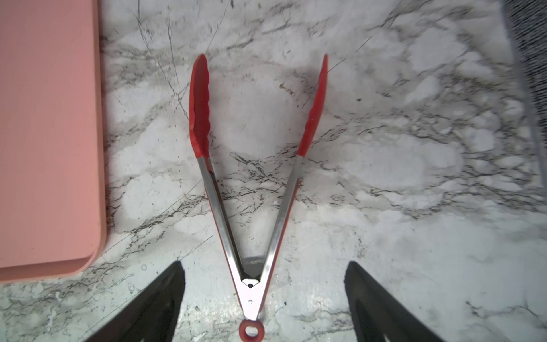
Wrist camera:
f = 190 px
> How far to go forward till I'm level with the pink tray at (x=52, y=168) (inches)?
4.7 inches.
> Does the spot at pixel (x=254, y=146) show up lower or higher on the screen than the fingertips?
The spot at pixel (x=254, y=146) is higher in the shot.
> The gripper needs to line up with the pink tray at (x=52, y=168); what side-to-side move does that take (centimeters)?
Probably 22.3 centimeters left.
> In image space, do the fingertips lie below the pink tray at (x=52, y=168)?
Yes.
